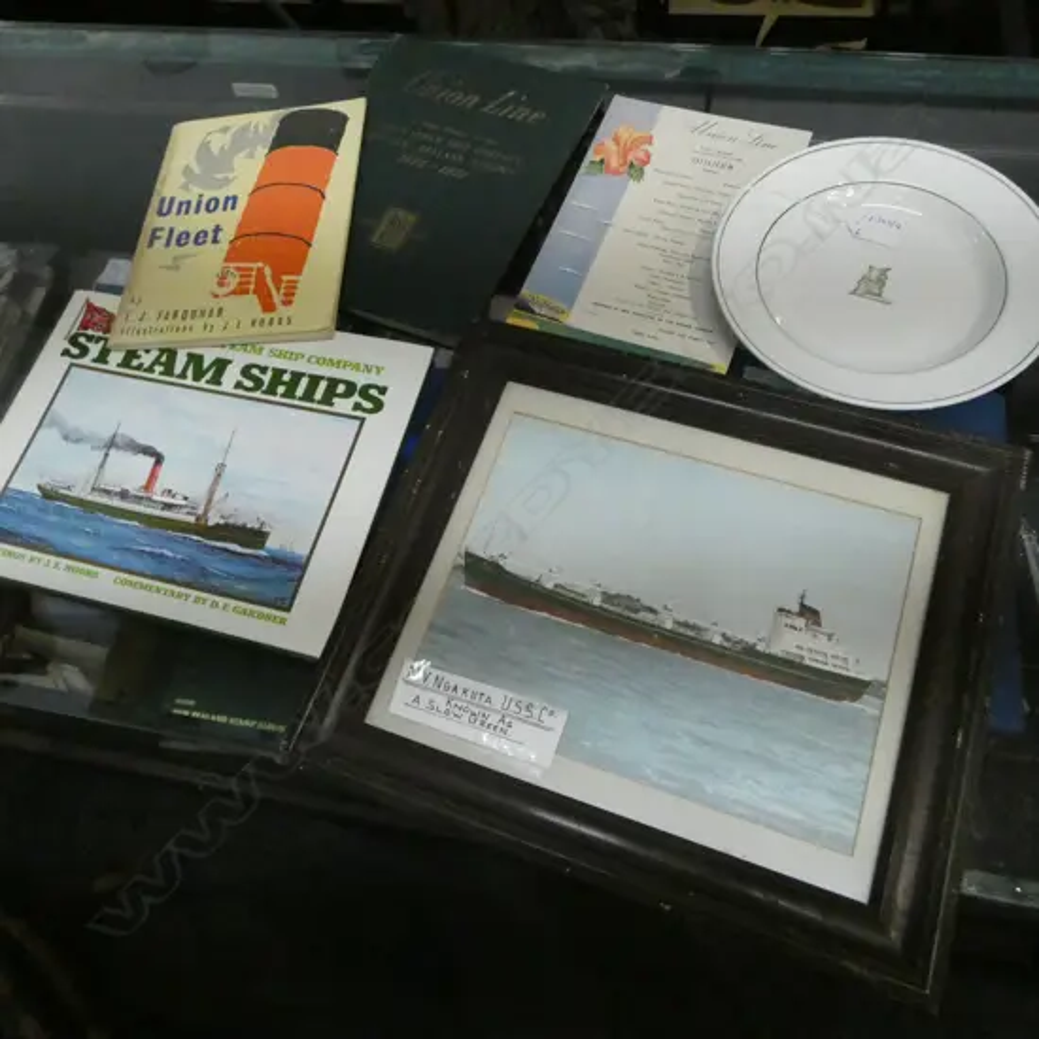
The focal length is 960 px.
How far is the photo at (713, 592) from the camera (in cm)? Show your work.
Opposite edges: (451, 577), (884, 696)
Actual size ≈ 28.2 cm
Size in pixels = sqrt((884 - 451)^2 + (696 - 577)^2) = 449 px
Depth = focal length * actual size / size in pixels = 960 * 28.2 / 449 = 60.3 cm
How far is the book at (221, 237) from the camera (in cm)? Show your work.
Opposite edges: (111, 346), (363, 98)
Actual size ≈ 25.9 cm
Size in pixels = sqrt((363 - 111)^2 + (346 - 98)^2) = 354 px
Depth = focal length * actual size / size in pixels = 960 * 25.9 / 354 = 70.2 cm
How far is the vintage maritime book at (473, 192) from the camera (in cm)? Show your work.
Opposite edges: (485, 47), (399, 329)
Actual size ≈ 24.2 cm
Size in pixels = sqrt((485 - 399)^2 + (329 - 47)^2) = 295 px
Depth = focal length * actual size / size in pixels = 960 * 24.2 / 295 = 78.8 cm
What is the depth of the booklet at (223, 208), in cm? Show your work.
Opposite edges: (111, 346), (364, 100)
Actual size ≈ 25.8 cm
Size in pixels = sqrt((364 - 111)^2 + (346 - 100)^2) = 353 px
Depth = focal length * actual size / size in pixels = 960 * 25.8 / 353 = 70.2 cm
